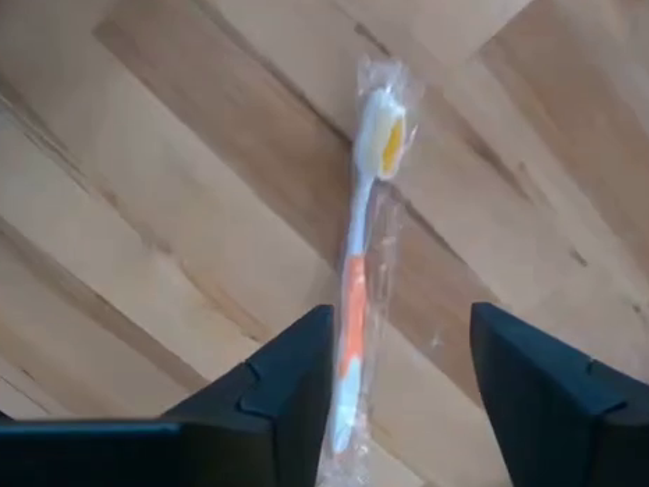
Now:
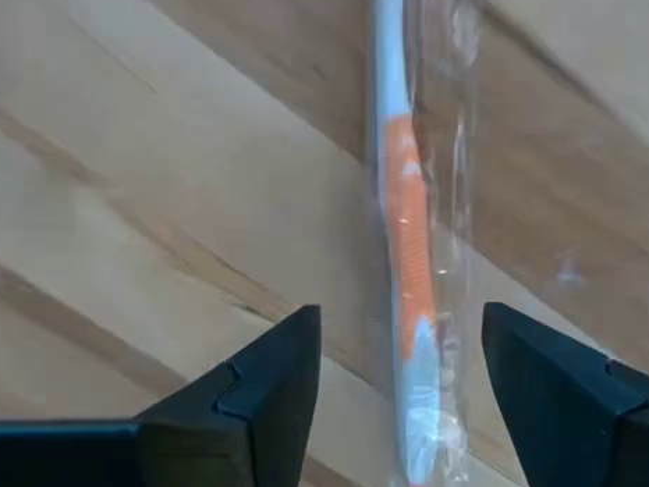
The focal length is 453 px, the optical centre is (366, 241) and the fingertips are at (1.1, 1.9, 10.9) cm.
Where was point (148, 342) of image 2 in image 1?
[185, 353]
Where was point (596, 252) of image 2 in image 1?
[454, 332]
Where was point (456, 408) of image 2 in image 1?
[365, 409]
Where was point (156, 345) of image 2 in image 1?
[190, 355]
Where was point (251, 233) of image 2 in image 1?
[262, 295]
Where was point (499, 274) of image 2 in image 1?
[400, 337]
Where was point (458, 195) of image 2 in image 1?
[383, 294]
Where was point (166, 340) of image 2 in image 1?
[197, 352]
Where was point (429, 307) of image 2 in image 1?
[359, 351]
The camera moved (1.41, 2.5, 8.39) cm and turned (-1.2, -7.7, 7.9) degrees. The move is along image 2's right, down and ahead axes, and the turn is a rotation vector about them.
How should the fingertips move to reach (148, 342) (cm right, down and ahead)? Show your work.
Same point in image 1: (185, 353)
Lens distortion: small
With the camera's turn undone = (185, 353) rotated by (1.2, 7.7, -7.9) degrees = (268, 357)
Parallax in x = 268 - 148 = 120 px
Pixels from centre = 268 - 366 = -98 px
Depth = (focal length · move right - pixels from centre · move ahead) / parallax = (453 · 1.41 - (-98) · 8.39) / 120 = (638.73 - (-822.22)) / 120 = 1460.95 / 120 = 12.2 cm
Right of the camera = (x - centre x) · depth / focal length = (148 - 366) · 12.2 / 453 = -5.9 cm
Down from the camera = (y - centre y) · depth / focal length = (342 - 241) · 12.2 / 453 = 2.7 cm
Offset = (right, down, depth) - fingertips = (-5.9, 2.7, 12.2) - (1.1, 1.9, 10.9) = (-7.0, 0.8, 1.3) cm
Between the fingers? no
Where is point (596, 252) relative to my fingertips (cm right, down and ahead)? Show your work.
Same point in image 1: (454, 332)
Lens distortion: small
With the camera's turn undone = (454, 332) rotated by (1.2, 7.7, -7.9) degrees = (530, 308)
Parallax in x = 530 - 596 = -66 px
Pixels from centre = 530 - 366 = 164 px
Depth = (focal length · move right - pixels from centre · move ahead) / parallax = (453 · 1.41 - 164 · 8.39) / (-66) = (638.73 - 1375.96) / (-66) = -737.23 / (-66) = 11.2 cm
Right of the camera = (x - centre x) · depth / focal length = (596 - 366) · 11.2 / 453 = 5.7 cm
Down from the camera = (y - centre y) · depth / focal length = (252 - 241) · 11.2 / 453 = 0.3 cm
Offset = (right, down, depth) - fingertips = (5.7, 0.3, 11.2) - (1.1, 1.9, 10.9) = (4.6, -1.6, 0.3) cm
Between the fingers? maybe
